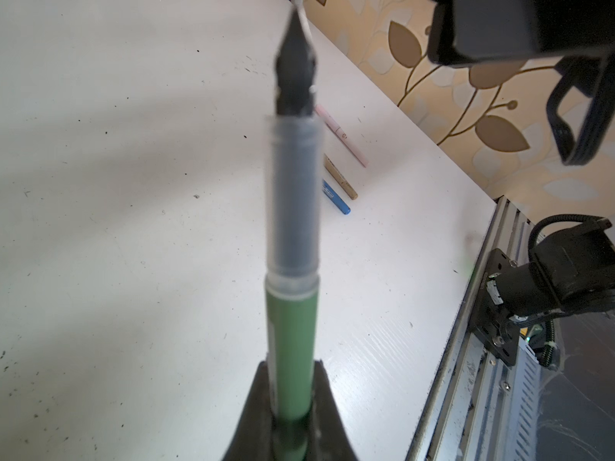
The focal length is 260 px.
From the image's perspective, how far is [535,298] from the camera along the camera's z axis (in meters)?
0.362

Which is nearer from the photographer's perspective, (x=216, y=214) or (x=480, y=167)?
(x=216, y=214)

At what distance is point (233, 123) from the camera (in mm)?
358

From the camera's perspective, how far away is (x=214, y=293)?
0.782 feet

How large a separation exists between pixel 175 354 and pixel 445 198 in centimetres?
50.6

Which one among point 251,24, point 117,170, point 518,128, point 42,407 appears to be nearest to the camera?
point 42,407

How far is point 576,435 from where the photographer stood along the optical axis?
350 millimetres

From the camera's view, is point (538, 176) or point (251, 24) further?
point (538, 176)

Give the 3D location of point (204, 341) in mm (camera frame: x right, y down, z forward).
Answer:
(-89, 90, 217)

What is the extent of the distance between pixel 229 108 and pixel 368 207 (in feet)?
0.813

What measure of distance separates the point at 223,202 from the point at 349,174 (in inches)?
8.40

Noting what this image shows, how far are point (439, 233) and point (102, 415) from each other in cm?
46.9

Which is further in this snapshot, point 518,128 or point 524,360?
point 518,128

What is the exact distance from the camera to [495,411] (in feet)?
1.027

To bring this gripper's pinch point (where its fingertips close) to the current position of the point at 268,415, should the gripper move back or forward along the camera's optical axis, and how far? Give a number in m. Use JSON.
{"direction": "back", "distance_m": 0.025}

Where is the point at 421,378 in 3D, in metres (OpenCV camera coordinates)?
(0.125, 0.154, 0.295)

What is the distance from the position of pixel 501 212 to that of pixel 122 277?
2.256ft

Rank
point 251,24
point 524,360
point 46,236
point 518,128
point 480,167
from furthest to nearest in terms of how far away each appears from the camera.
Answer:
point 480,167 → point 518,128 → point 251,24 → point 524,360 → point 46,236

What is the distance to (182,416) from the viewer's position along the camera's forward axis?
0.613 ft

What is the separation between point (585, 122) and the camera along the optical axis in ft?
0.404

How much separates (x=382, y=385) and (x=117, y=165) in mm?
347

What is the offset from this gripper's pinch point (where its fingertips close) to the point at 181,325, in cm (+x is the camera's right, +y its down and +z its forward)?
(-10.1, 2.6, 12.0)

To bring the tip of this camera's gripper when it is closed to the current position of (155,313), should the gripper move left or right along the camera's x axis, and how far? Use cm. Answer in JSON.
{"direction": "left", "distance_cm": 12.2}

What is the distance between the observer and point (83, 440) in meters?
0.159

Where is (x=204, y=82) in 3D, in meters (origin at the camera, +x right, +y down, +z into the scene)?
(-0.155, -0.206, 0.374)

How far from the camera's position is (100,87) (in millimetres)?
291

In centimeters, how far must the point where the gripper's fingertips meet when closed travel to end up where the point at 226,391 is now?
14.7
